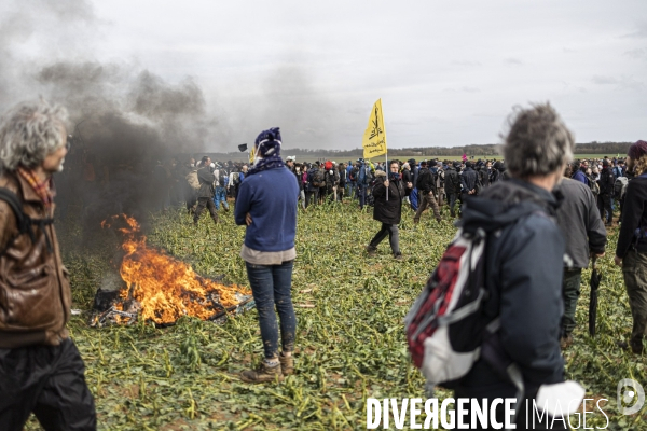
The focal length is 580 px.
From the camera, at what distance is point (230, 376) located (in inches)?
221

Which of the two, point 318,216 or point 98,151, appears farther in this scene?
point 318,216

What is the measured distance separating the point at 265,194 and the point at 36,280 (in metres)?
2.55

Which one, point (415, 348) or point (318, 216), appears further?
point (318, 216)

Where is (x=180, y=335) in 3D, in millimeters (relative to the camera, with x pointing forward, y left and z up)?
(6898, 1689, -1421)

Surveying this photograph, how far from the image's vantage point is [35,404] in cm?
292

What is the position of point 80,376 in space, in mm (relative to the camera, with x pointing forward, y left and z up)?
(3031, 1263, -837)

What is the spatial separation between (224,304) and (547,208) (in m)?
6.18

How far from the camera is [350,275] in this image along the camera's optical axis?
10688mm

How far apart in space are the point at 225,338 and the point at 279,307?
169 cm

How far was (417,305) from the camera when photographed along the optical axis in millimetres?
2494

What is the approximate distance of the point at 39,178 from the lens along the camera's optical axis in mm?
2852

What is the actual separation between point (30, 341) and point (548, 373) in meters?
2.35

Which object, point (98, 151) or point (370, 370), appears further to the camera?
point (98, 151)

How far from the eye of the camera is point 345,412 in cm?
488

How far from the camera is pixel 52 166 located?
2.87 meters

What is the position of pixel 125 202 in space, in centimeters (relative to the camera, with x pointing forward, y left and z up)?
(870, 295, 20)

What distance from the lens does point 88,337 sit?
678 cm

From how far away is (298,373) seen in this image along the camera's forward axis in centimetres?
568

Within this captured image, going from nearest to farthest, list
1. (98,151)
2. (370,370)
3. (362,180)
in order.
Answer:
(370,370)
(98,151)
(362,180)

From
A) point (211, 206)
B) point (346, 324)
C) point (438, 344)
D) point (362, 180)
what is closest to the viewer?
point (438, 344)

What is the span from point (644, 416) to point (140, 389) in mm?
4286

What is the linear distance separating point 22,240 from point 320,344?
4.25m
